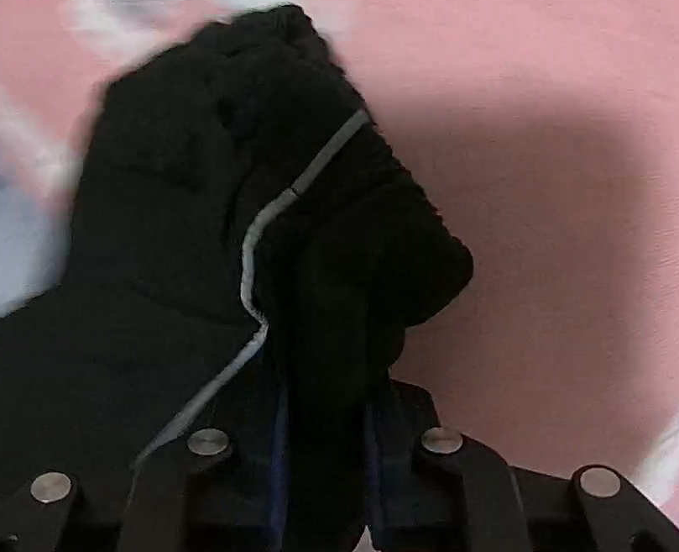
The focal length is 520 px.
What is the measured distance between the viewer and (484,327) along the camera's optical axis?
152 millimetres

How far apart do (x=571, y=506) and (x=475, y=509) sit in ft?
0.059

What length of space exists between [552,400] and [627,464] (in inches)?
1.49

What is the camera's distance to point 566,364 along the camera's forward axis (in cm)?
14.7

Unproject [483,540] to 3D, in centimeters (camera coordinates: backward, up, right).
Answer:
(-5.9, -3.5, 1.9)

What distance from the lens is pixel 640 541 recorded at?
5.8 centimetres

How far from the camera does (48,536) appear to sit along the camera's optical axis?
0.056m

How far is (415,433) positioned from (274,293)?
0.042 meters

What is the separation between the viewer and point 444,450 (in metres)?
0.078

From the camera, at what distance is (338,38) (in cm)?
16.2

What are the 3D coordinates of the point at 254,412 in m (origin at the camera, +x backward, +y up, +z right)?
(-0.091, -0.025, -0.015)

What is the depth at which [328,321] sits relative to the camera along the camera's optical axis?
4.09 inches

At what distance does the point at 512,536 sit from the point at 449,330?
97 millimetres

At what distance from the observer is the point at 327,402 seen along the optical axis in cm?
10.2

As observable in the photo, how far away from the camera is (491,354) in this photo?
15.1 cm

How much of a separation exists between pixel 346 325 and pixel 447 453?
3.6cm

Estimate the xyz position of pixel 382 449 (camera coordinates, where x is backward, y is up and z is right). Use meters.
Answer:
(-0.084, -0.030, 0.007)
